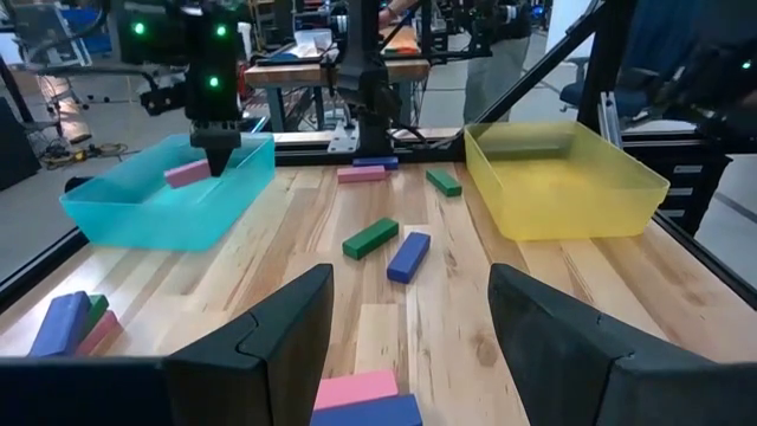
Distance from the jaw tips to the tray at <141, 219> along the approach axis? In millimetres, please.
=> Roughly 317 millimetres
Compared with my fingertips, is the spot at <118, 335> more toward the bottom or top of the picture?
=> Bottom
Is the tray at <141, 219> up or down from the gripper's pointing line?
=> Down
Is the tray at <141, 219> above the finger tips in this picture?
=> Yes
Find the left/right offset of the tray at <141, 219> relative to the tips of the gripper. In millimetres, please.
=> Left: 290 millimetres
